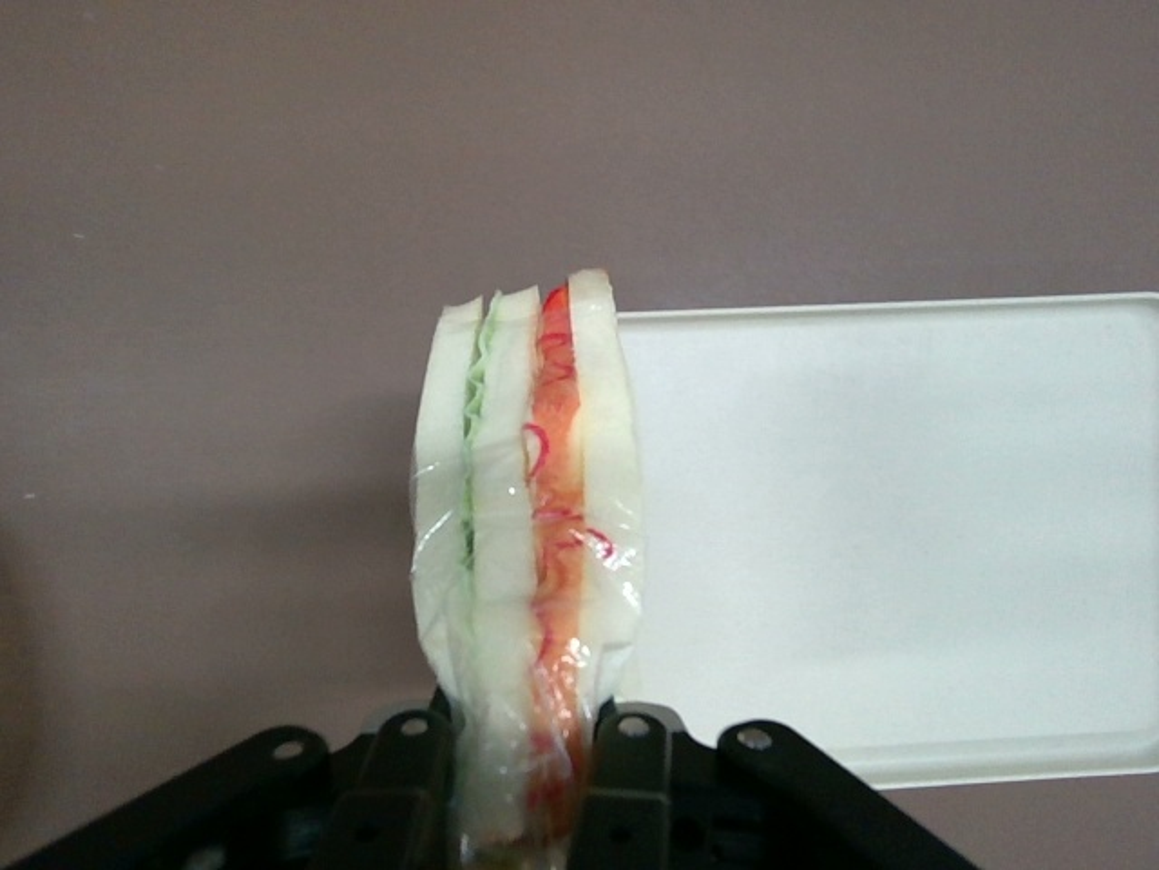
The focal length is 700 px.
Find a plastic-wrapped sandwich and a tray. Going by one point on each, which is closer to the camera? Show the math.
Plastic-wrapped sandwich: at (526, 579), depth ≈ 12.3 cm
Tray: at (902, 497), depth ≈ 38.8 cm
Comparison: 12.3 < 38.8
Closer: plastic-wrapped sandwich
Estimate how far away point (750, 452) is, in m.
0.38
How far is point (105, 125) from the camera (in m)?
0.37
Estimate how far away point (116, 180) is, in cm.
36.9
